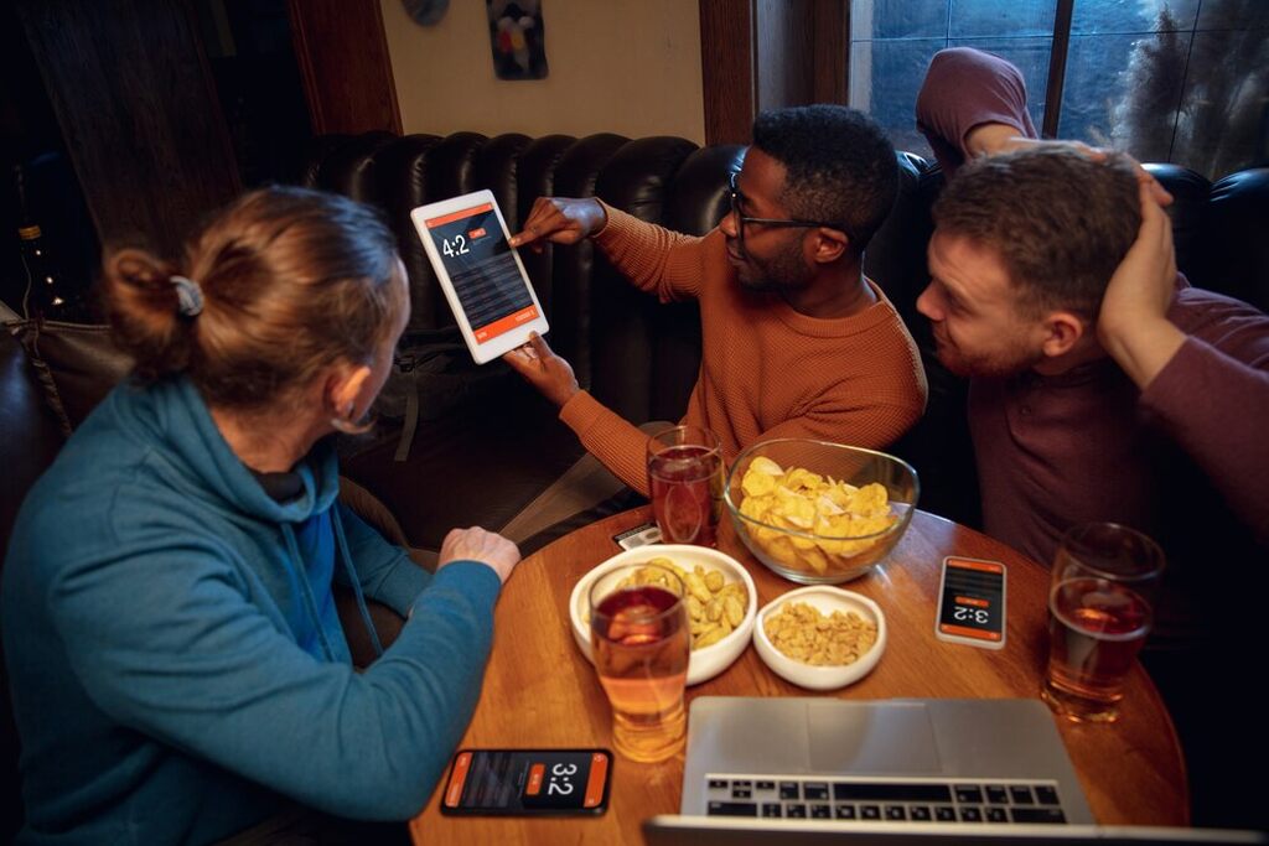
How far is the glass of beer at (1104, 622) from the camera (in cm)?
83.2
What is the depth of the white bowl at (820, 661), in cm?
89.7
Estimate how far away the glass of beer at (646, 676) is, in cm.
80.1
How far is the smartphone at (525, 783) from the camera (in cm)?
80.0
